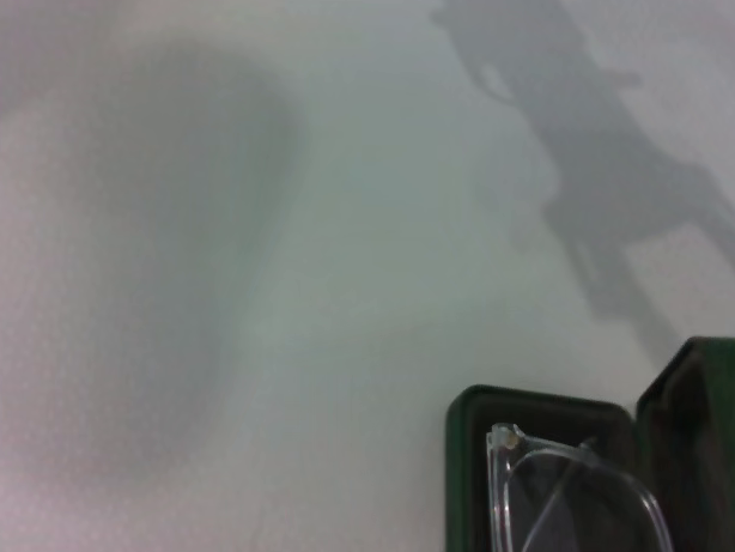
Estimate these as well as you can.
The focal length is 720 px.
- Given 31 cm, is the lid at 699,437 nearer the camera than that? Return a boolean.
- True
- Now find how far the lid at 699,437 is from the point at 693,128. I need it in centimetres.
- Roughly 20.5 cm.
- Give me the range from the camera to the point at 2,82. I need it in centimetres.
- Roughly 27.1 cm.
